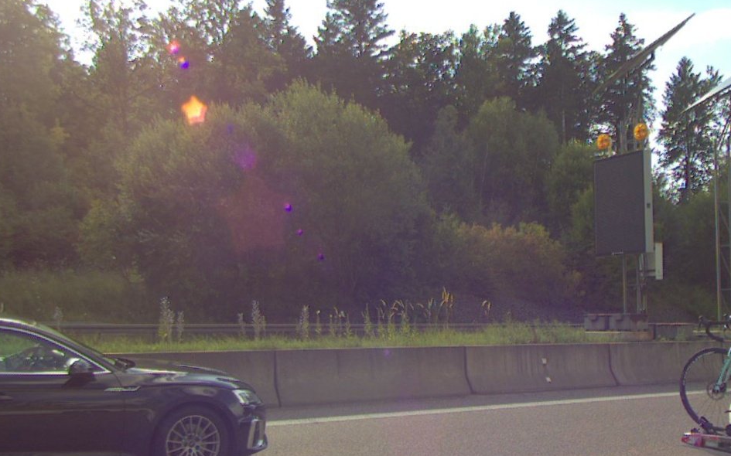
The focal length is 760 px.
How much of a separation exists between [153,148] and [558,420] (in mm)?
28918

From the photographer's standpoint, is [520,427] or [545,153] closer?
[520,427]

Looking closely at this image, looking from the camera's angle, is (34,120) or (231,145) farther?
(34,120)

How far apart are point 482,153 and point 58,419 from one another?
66760mm

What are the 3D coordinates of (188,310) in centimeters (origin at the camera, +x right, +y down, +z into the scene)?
(-778, 347, 3322)

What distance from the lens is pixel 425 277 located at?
4319cm

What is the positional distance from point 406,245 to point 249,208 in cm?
1103

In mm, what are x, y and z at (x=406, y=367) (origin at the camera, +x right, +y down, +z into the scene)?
(656, 2157, 12145)

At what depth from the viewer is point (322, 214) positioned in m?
36.6

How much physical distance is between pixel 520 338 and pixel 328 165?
72.8 feet

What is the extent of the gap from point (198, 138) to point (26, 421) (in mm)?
27837

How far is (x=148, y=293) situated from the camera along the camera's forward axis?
109ft

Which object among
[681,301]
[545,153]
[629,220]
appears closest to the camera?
[629,220]

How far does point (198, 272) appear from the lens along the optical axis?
108 feet

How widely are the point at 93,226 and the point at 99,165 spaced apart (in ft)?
73.4

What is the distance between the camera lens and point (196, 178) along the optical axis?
105 feet

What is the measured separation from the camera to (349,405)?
1058cm

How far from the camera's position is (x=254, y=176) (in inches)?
1338

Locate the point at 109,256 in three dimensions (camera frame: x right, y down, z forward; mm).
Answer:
(-11277, 1209, 33384)

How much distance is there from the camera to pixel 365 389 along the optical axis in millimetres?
11546

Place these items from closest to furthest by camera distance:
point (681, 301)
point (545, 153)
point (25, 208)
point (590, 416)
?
point (590, 416), point (25, 208), point (681, 301), point (545, 153)

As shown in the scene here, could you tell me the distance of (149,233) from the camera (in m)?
32.3

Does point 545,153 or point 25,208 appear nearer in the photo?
point 25,208
